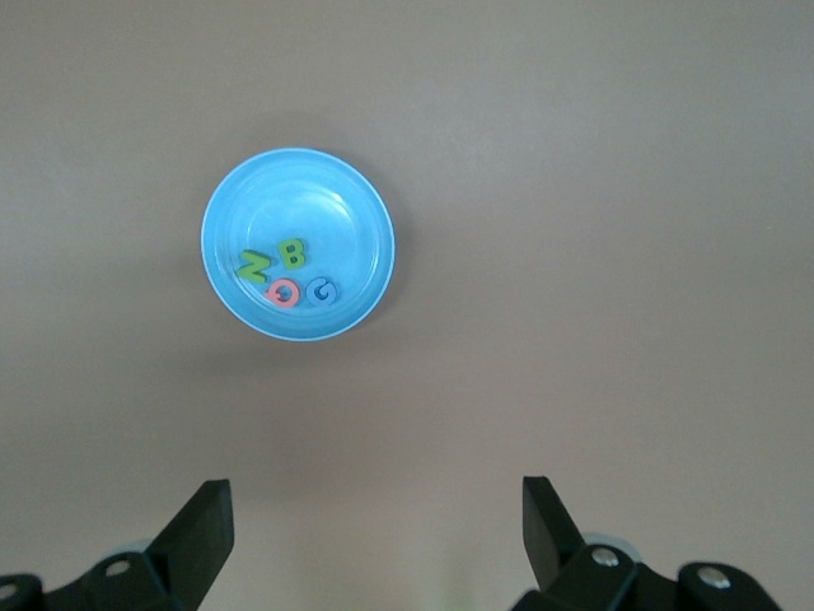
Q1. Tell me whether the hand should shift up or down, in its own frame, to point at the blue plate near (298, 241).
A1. Up

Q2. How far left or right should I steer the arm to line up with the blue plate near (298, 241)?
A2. Left by 10.3 cm

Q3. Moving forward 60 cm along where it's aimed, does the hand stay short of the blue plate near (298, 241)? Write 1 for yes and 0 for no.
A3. 0

